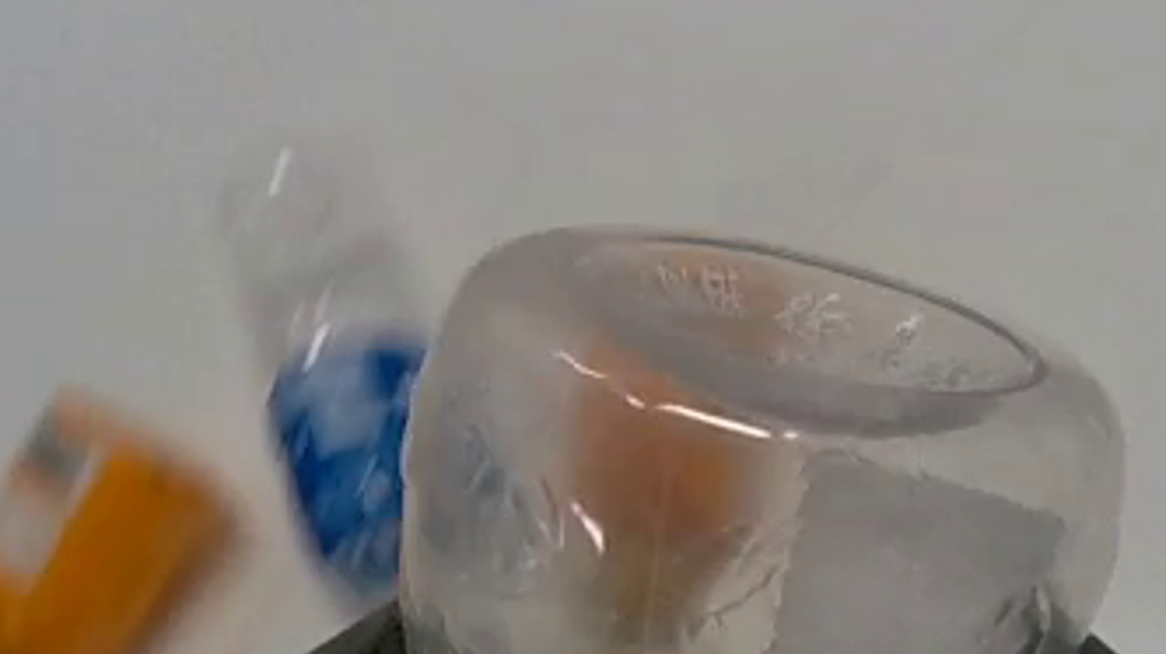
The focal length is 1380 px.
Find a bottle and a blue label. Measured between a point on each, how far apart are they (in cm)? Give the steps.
Bottle: at (313, 250), depth ≈ 57.4 cm
Blue label: at (337, 407), depth ≈ 46.0 cm
Offset across the image ≈ 8.7 cm
Depth offset = 57.4 − 46.0 = 11.4 cm
Distance = √(offset across the image² + depth offset²) = √(8.7² + 11.4²) = 14.3 cm
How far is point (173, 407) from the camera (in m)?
0.549
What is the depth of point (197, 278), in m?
0.577
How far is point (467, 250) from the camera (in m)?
0.562
